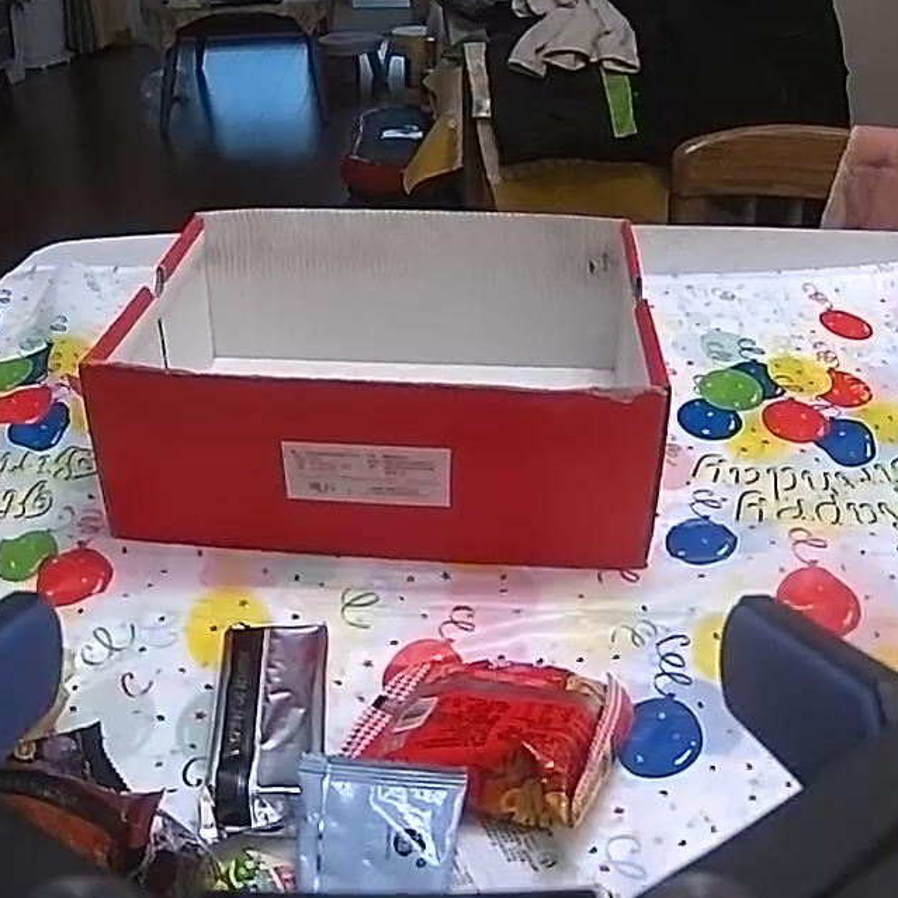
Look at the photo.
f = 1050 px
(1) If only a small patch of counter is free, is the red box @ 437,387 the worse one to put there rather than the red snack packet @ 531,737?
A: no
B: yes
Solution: B
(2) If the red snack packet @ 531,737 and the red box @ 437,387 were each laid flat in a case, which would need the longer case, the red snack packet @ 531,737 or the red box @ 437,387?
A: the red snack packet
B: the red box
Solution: B
